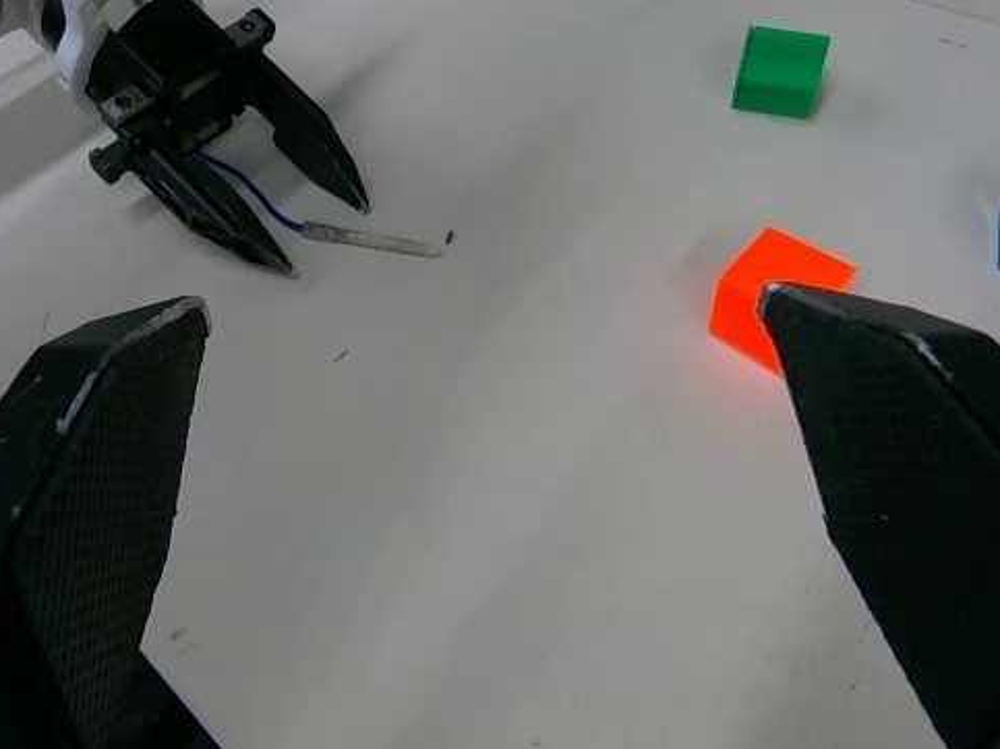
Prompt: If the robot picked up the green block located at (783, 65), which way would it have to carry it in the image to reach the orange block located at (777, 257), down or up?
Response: down

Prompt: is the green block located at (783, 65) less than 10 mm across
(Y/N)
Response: N

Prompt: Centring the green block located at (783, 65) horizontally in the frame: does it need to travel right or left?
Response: left

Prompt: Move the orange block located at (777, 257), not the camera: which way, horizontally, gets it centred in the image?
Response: left

